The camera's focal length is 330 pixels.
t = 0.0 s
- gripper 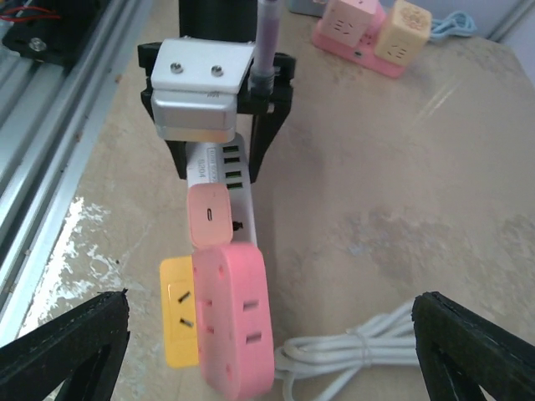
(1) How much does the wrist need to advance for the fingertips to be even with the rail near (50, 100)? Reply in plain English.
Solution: Roughly 10.6 inches.
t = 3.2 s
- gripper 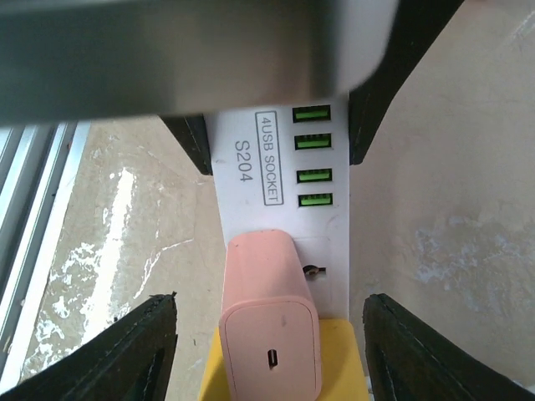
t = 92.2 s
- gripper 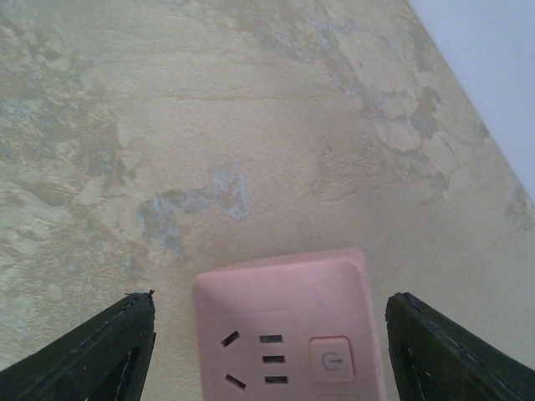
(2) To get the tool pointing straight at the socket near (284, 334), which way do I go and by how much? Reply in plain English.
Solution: Slide 0.2 inches right and 0.4 inches down.
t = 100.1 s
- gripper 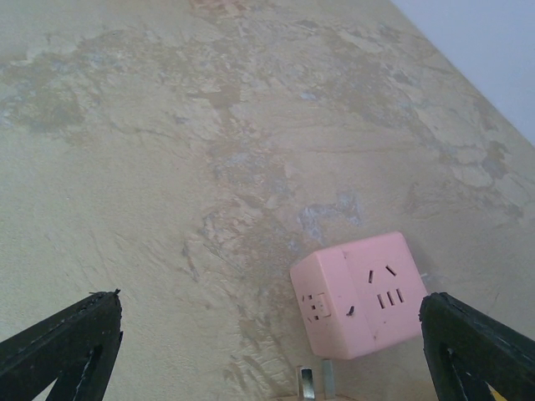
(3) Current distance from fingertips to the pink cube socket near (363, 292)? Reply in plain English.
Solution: 4.0 inches from the fingertips.
